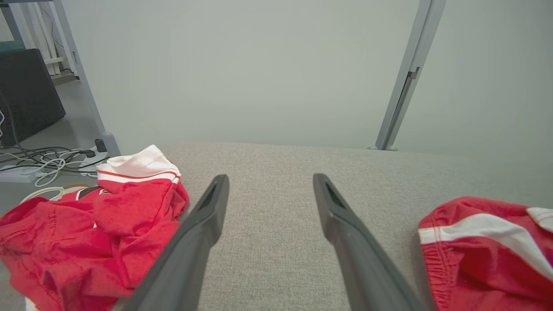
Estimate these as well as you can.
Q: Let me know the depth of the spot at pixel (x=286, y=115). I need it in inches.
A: 27.2 inches
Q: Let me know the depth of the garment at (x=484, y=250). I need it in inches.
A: 6.5 inches
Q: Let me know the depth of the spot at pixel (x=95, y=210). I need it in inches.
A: 6.8 inches
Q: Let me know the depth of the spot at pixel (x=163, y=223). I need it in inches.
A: 7.0 inches
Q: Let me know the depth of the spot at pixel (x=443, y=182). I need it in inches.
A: 13.2 inches
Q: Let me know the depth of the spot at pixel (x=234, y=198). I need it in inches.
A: 11.2 inches
